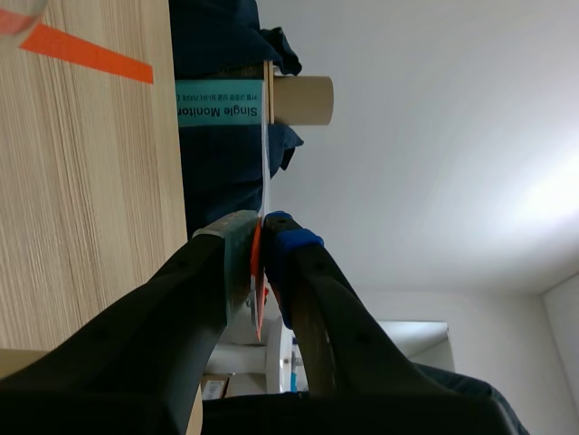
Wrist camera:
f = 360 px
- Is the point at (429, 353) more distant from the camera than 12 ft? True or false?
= false
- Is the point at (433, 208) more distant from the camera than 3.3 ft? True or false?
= true
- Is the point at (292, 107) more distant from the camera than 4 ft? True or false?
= false
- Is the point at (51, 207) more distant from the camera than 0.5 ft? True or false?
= true
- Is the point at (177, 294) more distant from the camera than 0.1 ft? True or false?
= true
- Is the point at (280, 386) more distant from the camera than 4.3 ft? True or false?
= true
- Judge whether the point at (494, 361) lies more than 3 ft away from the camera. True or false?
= true
